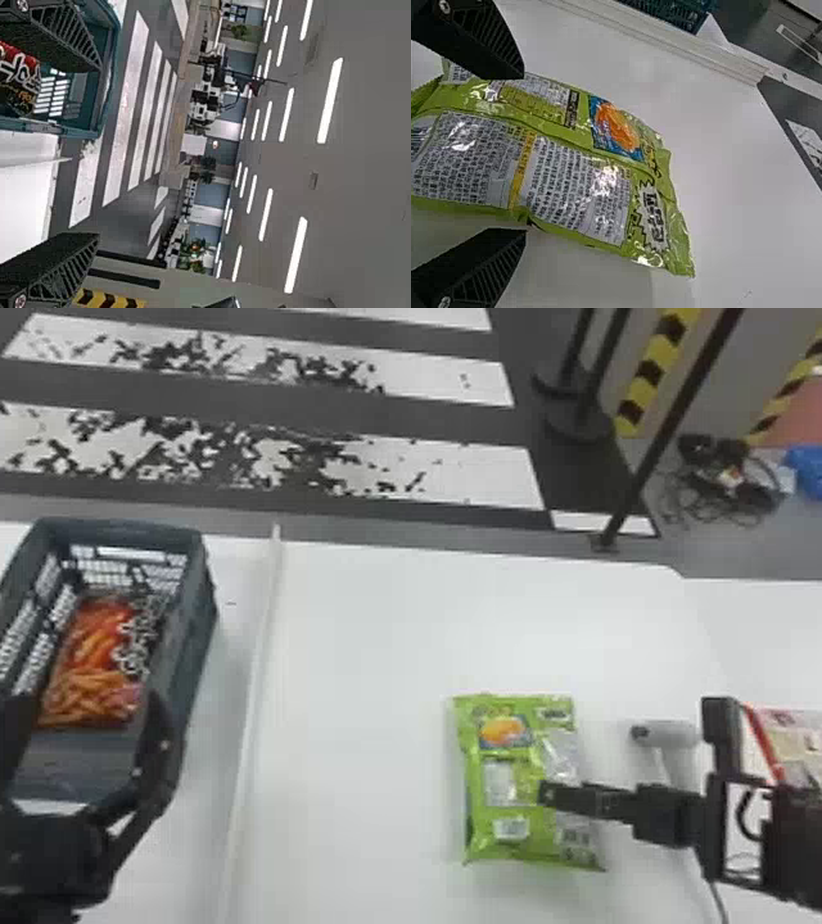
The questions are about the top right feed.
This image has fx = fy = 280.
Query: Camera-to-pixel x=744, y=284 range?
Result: Around 25.1cm.
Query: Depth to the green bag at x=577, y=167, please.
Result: About 19.5cm.
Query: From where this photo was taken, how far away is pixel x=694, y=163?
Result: Roughly 33.9cm from the viewpoint.
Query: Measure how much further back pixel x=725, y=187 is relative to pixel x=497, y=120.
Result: Estimated 14.2cm.
